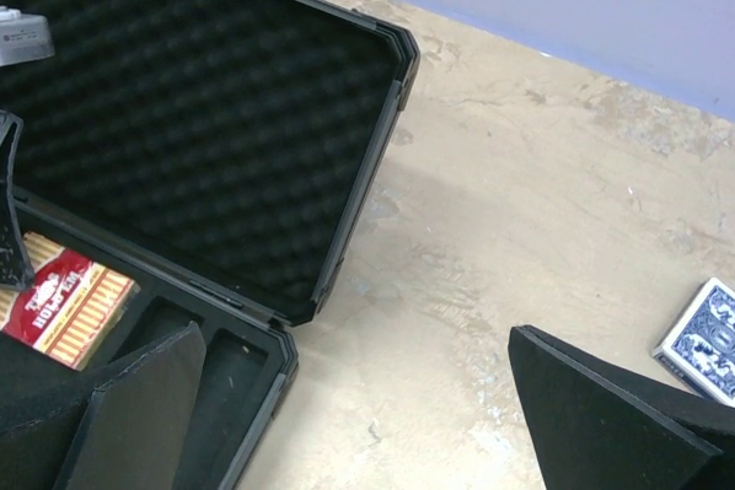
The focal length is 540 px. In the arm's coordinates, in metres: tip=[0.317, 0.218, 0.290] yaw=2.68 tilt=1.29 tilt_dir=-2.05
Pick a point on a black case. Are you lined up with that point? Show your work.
Black case: at (212, 103)
Going straight down, the gripper lands at: (335, 457)
Offset right in the picture: about -0.093 m
Offset up in the picture: about 0.209 m
Picture right, in the arm's axes = (cos(yaw), sin(yaw)) = (cos(2.68), sin(2.68)) = (-0.895, 0.445)
Picture up, in the arm's axes = (-sin(yaw), cos(yaw)) = (-0.445, -0.895)
Move = offset right * picture right + offset up * picture up = -0.093 * (-0.895, 0.445) + 0.209 * (-0.445, -0.895) = (-0.010, -0.228) m
Target = tip + move = (0.317, 0.218) + (-0.010, -0.228) = (0.307, -0.010) m
Distance to move = sqrt((-0.010)^2 + (-0.228)^2) = 0.228 m
Lined up (within 0.02 m)? 0.228 >= 0.02, so no
